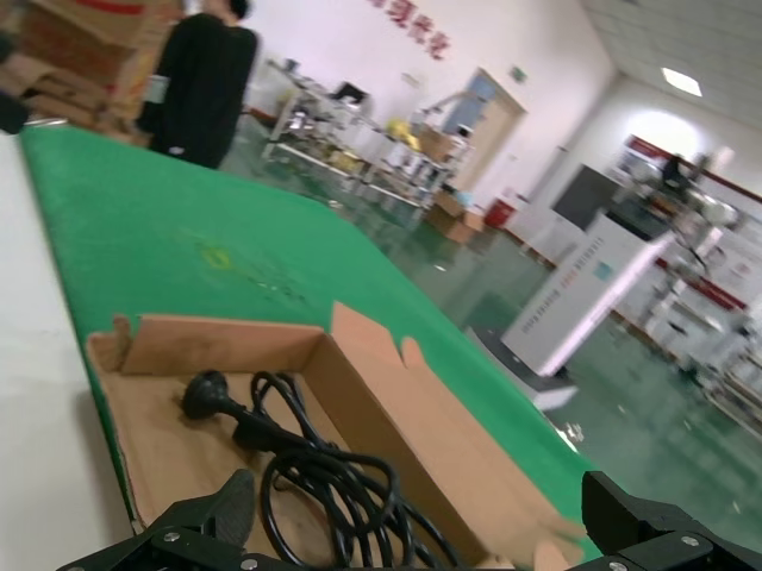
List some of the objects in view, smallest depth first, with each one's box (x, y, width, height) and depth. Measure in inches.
1. black power cable: [182, 371, 280, 199], 11.0 in
2. open cardboard box: [87, 305, 496, 262], 16.3 in
3. brown cardboard box: [0, 54, 108, 74], 53.1 in
4. brown cardboard box: [19, 0, 163, 115], 58.4 in
5. black monitor: [331, 82, 37, 23], 182.1 in
6. brown cardboard box: [418, 125, 37, 38], 206.7 in
7. brown cardboard box: [424, 193, 59, 51], 220.2 in

